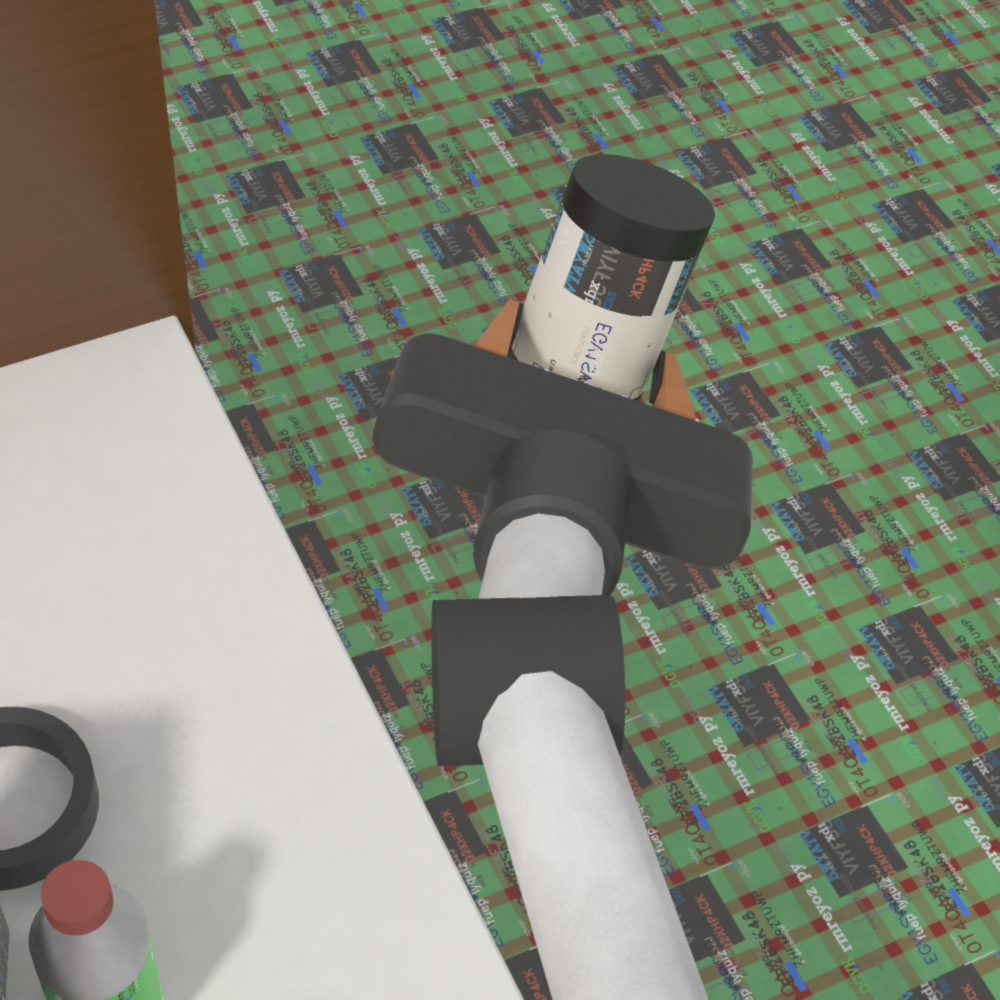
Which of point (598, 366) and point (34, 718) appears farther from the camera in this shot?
point (34, 718)

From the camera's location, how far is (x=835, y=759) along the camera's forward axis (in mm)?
2099

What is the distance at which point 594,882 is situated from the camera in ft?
1.816

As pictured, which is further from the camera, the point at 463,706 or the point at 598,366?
the point at 598,366

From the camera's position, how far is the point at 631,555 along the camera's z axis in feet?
7.408

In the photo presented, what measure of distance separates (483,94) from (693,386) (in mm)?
608

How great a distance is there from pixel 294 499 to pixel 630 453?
1567mm

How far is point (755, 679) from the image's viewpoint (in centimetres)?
215.9

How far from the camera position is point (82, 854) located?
3.310 feet

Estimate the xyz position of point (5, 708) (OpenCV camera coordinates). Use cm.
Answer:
(-26.5, 11.2, 103.2)

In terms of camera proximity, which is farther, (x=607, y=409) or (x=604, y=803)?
(x=607, y=409)

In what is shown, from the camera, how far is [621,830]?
571mm

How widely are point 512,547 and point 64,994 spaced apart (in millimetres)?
345

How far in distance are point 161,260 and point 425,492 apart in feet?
3.646

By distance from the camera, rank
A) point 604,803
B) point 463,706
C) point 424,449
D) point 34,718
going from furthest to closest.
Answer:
point 34,718 > point 424,449 > point 463,706 > point 604,803

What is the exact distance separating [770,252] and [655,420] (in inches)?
73.04

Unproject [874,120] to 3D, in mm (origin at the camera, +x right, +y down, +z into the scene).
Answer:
(537, -544, 2756)

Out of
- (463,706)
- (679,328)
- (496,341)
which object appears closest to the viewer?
(463,706)

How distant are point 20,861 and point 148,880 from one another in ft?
0.219

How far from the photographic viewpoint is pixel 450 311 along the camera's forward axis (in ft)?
8.160

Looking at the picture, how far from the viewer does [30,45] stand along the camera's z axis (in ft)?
3.424

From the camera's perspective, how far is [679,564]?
7.392ft

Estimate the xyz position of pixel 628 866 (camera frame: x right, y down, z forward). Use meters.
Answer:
(0.037, 0.107, 0.559)
